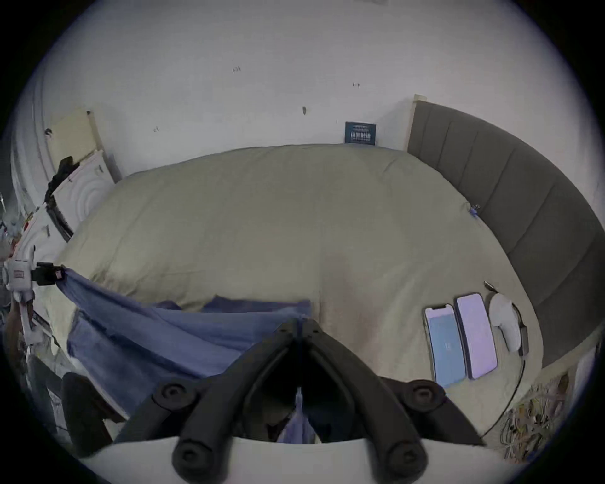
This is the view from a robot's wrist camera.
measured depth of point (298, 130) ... 86.1 centimeters
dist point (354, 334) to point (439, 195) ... 49.2 centimeters
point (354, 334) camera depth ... 23.5 centimeters
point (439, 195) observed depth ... 43.9 centimeters
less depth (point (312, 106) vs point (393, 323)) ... point (393, 323)
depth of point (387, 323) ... 24.1 centimeters
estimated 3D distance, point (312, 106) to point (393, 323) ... 99.0 centimeters
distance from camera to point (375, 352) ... 21.3 centimeters
